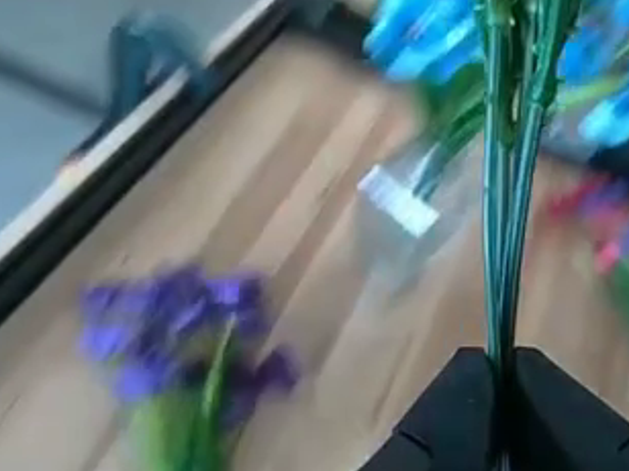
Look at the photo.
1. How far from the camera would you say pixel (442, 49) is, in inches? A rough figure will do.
12
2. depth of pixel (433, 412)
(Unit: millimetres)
77
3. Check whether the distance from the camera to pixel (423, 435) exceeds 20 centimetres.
no
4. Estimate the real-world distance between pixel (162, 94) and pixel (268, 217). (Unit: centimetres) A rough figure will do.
14
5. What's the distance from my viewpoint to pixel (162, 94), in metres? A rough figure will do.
0.57
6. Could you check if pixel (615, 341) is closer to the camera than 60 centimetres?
yes
